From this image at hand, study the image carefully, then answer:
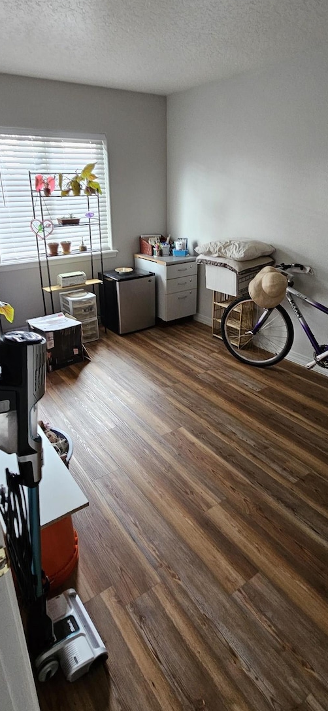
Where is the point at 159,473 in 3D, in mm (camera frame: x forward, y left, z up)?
(2096, 28, -645)

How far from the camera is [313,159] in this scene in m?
2.79

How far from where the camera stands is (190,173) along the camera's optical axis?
13.0 ft

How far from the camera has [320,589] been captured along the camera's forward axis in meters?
1.55

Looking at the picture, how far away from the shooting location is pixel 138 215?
423 centimetres

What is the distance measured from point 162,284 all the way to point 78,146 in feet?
5.45

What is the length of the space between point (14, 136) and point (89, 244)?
1.26m

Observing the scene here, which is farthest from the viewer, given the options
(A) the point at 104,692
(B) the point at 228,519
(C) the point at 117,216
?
(C) the point at 117,216

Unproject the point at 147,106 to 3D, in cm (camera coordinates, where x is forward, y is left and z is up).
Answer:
(385, 18, 276)

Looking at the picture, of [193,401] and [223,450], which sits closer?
[223,450]

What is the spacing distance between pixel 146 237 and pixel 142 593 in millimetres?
3641

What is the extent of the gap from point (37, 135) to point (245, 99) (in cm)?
194

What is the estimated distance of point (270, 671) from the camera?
131cm

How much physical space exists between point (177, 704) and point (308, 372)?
251 cm

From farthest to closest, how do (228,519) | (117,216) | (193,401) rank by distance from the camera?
(117,216) → (193,401) → (228,519)

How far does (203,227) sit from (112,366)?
1.91 meters

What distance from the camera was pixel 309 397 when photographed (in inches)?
112

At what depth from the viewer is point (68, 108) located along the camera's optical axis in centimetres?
336

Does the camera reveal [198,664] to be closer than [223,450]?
Yes

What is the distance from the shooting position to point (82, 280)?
3.76 meters

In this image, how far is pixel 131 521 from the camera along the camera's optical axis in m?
1.80

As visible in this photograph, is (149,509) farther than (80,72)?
No

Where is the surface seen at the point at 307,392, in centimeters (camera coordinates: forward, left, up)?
(290, -110, -27)
